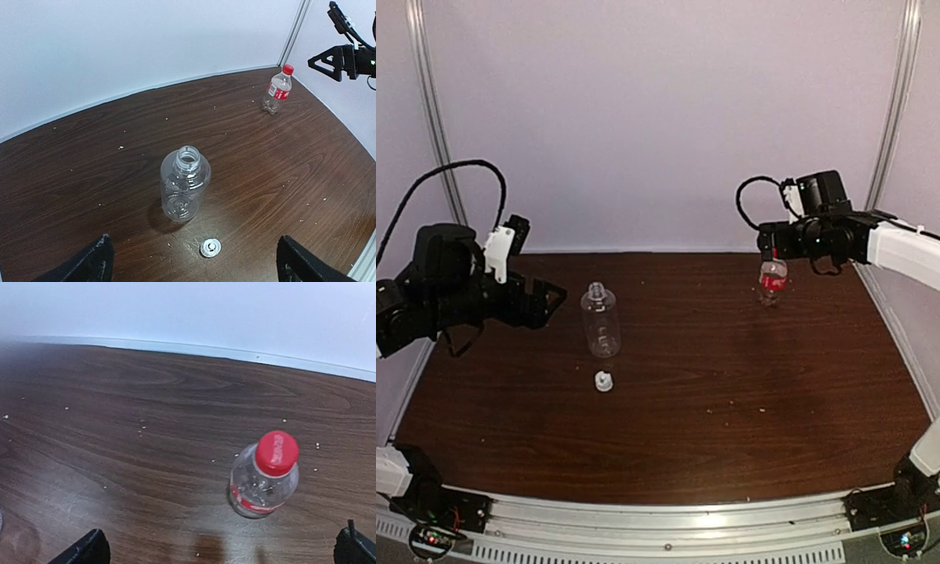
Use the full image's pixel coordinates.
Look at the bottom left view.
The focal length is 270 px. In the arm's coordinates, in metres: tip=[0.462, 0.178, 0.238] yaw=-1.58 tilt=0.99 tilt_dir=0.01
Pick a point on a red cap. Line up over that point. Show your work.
Red cap: pixel (276, 452)
Spot straight below the gripper: (226, 557)
Error right in the picture ≈ 0.036 m
Error up in the picture ≈ 0.067 m
Picture right, in the arm's axes = (cos(yaw), sin(yaw)) = (cos(-1.58), sin(-1.58)) = (-0.009, -1.000)
Picture up, in the arm's axes = (-sin(yaw), cos(yaw)) = (1.000, -0.009)
Move = error right * picture right + error up * picture up = 0.036 * (-0.009, -1.000) + 0.067 * (1.000, -0.009) = (0.067, -0.037) m
Target = tip + move = (0.462, 0.178) + (0.067, -0.037) = (0.529, 0.141) m
Length of the move = sqrt(0.067^2 + (-0.037)^2) = 0.077 m
Already lined up (within 0.02 m)? 0.077 >= 0.02, so no
